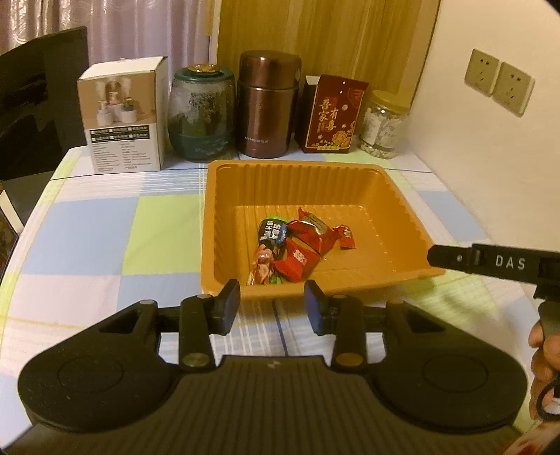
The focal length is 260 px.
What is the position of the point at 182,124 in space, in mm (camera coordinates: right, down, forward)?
(-153, -162, 400)

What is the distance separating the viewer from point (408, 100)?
1.877 feet

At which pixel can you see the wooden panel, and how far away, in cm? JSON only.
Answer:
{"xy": [315, 35], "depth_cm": 42.3}

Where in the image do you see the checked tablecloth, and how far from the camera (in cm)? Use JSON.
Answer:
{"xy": [105, 224], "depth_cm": 31.8}

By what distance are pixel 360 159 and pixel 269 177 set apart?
26.5 centimetres

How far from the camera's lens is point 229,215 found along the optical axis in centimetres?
36.1

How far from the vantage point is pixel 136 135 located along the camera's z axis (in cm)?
36.3

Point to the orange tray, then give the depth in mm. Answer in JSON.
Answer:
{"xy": [403, 217], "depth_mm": 329}

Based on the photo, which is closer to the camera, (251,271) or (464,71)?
(251,271)

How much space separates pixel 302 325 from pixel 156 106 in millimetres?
367

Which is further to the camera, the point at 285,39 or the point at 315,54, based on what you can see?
the point at 315,54

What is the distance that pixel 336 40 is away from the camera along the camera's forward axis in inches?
17.23

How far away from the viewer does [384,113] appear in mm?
492

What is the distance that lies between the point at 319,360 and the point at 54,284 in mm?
338

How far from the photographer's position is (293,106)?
0.45 metres

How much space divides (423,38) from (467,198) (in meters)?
0.40

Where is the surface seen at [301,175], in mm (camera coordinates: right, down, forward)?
(40, -66, 373)

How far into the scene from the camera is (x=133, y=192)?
0.37m

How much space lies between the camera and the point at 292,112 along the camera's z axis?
459 millimetres

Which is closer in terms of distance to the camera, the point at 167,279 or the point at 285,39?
the point at 167,279
